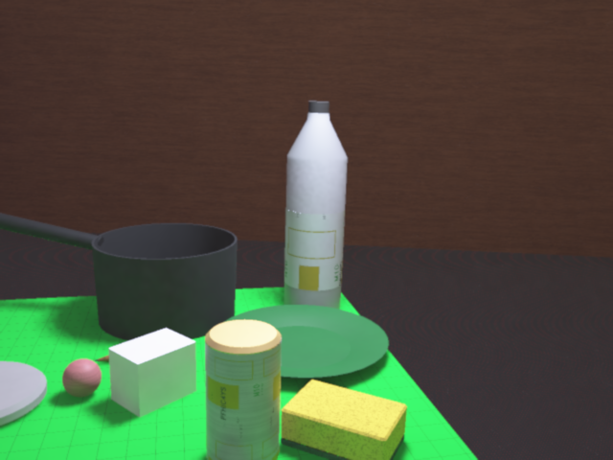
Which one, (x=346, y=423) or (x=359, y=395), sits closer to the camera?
(x=346, y=423)

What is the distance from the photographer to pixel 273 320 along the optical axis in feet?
2.712

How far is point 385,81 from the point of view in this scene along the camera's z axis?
12.309 feet

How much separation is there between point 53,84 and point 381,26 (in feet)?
7.209

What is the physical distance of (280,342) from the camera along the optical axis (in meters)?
0.503

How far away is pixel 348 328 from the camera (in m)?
0.807

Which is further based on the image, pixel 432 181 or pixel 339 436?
pixel 432 181

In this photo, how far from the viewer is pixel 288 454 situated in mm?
541

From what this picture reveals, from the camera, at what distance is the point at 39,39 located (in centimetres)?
384.4

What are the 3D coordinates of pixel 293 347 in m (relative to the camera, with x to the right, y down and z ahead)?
(-0.017, 0.151, 0.756)

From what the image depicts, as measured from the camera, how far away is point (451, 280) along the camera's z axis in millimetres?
3336

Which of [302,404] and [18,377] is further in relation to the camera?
[18,377]

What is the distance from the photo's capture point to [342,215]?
0.860m

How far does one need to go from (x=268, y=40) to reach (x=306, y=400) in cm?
347.1

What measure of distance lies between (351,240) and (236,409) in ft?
11.623

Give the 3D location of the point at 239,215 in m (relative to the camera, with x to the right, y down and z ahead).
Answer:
(-0.458, -0.102, 4.026)

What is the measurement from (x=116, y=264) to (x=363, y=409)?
377 mm
